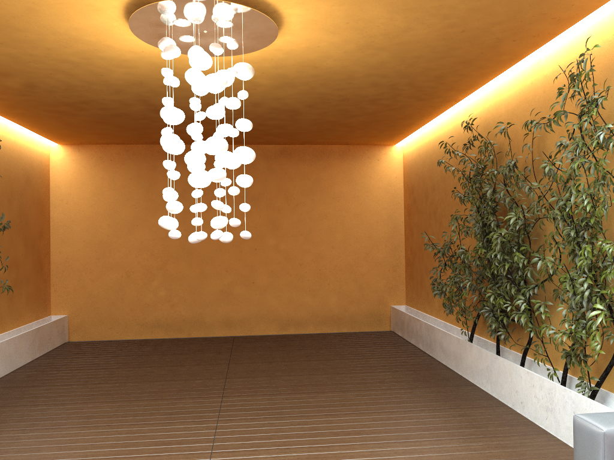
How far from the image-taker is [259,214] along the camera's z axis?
8.39 metres

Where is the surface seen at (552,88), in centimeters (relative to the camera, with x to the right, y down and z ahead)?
(200, -115, 433)

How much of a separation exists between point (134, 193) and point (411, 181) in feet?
14.0

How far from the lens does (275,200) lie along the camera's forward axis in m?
8.42

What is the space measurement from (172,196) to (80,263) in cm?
517

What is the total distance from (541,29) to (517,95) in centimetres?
105

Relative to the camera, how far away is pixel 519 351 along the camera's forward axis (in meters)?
4.93

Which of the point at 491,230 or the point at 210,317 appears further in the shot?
the point at 210,317

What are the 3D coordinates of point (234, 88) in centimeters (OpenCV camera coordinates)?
(-72, -141, 529)

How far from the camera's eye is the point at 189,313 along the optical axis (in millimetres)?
8250

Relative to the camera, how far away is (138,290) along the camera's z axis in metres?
8.18

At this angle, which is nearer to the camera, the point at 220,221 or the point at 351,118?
the point at 220,221

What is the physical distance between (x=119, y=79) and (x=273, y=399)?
10.8 feet

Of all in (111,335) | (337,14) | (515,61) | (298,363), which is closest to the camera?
(337,14)

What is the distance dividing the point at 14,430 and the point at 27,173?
4160 millimetres

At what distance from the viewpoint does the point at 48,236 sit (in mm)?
7980

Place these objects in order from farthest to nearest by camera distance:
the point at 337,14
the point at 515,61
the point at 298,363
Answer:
the point at 298,363, the point at 515,61, the point at 337,14

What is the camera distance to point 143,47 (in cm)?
412

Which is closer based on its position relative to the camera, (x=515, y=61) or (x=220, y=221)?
(x=220, y=221)

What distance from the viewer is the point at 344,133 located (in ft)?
25.1

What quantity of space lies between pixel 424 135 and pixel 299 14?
14.2 feet

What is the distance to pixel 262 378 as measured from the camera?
18.7ft

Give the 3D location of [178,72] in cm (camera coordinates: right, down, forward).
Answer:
(-114, -141, 476)
